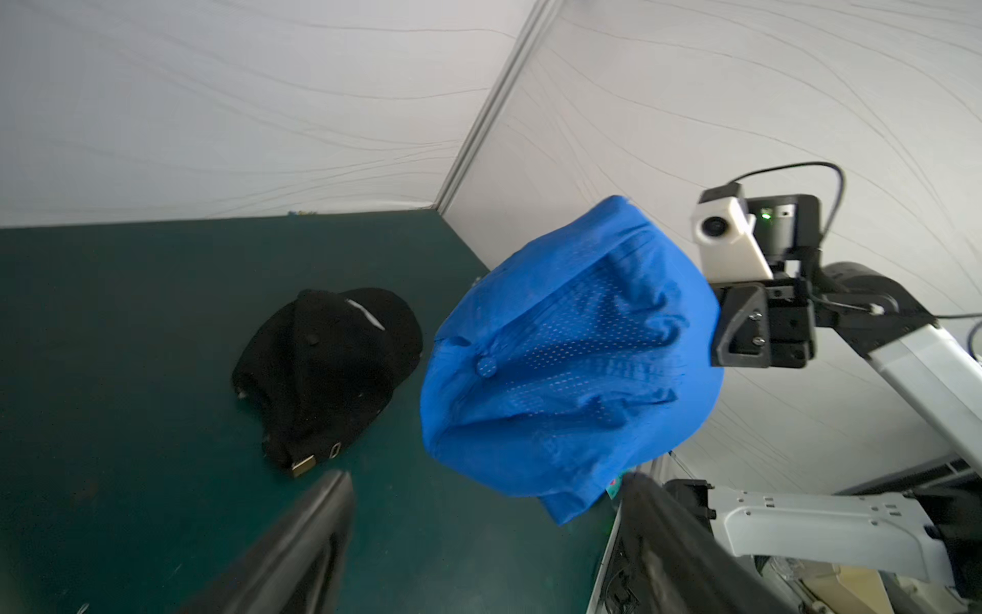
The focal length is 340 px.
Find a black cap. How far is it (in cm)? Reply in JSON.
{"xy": [329, 356], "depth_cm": 38.1}
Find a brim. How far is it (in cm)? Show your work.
Pixel: (383, 303)
Opposite edges: (367, 288), (415, 368)
Size in the image = sqrt((415 - 367)^2 + (368 - 288)^2) = 93 px
Physical size: about 14.4 cm
Depth = focal length * physical size / size in the image = 340 * 14.4 / 93 = 52.6 cm
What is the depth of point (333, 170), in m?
0.63
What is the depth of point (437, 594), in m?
0.36
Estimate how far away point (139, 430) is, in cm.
31.4
